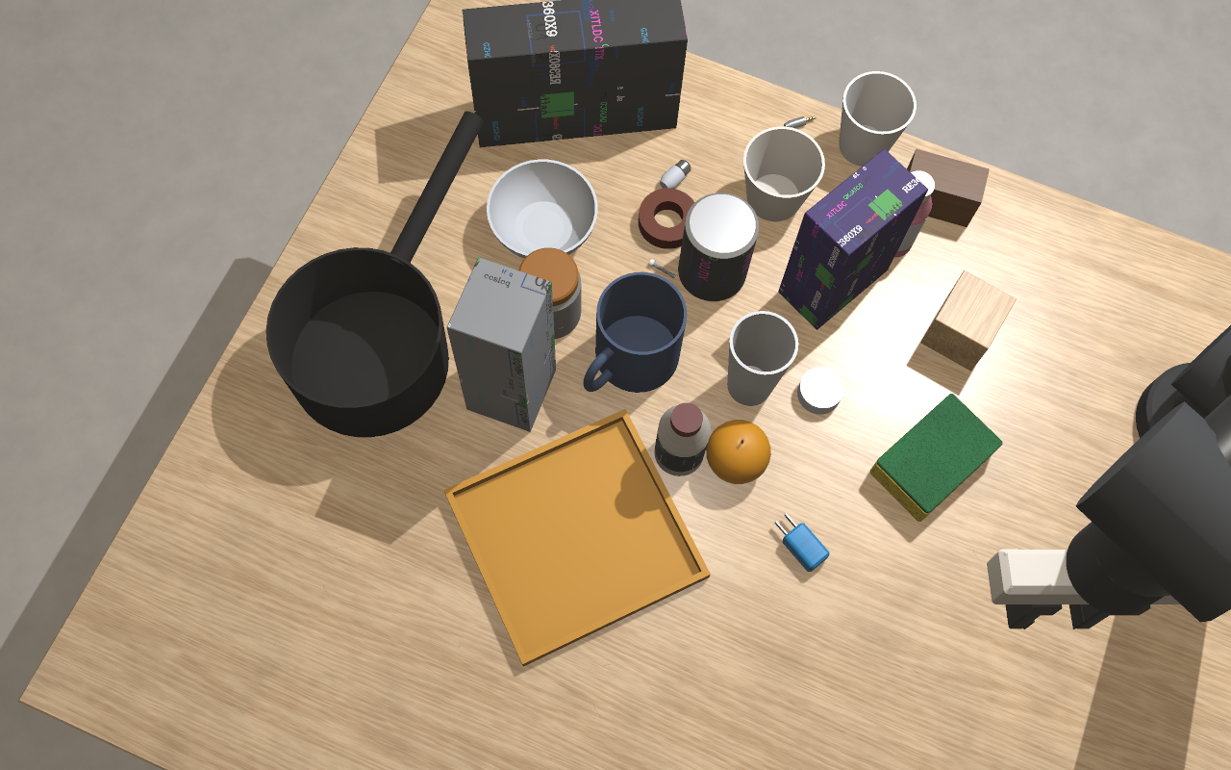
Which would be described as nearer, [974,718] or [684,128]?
[974,718]

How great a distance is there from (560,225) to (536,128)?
113 mm

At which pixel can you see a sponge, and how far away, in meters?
[935, 457], 1.265 meters

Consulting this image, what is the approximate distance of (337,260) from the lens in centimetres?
127.9

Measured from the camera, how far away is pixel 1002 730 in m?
1.210

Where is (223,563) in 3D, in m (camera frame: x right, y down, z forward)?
(-0.383, 0.175, 1.248)

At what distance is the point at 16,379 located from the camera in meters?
2.027

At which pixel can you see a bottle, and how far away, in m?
(682, 439), 1.212 m

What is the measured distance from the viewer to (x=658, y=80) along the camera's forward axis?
1.345m

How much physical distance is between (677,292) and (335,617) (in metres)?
0.458

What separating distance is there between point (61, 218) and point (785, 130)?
1351mm

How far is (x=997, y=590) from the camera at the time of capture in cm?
90.2

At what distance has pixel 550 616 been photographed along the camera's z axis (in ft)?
4.050

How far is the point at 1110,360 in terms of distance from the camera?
1.350 metres

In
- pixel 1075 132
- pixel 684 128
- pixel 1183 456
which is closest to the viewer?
pixel 1183 456

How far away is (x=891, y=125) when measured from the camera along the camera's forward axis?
4.636ft

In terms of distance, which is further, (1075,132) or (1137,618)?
(1075,132)

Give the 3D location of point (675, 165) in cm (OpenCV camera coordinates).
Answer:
(6.6, -24.2, 140.5)

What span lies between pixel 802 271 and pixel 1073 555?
1.602 feet
